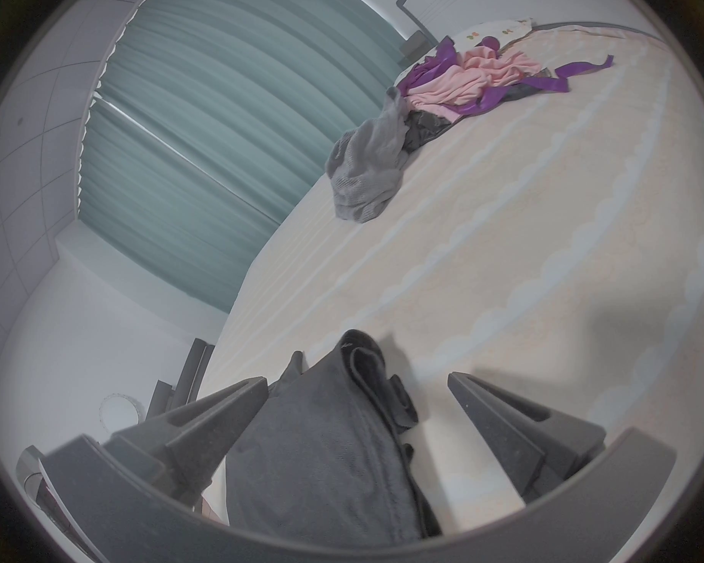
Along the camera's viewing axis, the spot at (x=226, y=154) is 1173 mm out.
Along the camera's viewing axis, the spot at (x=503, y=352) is 90 mm out.
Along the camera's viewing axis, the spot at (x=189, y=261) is 1751 mm out.
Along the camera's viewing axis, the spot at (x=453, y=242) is 154 mm out.
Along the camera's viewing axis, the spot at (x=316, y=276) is 331 mm out.
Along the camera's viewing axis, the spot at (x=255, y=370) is 338 mm out.
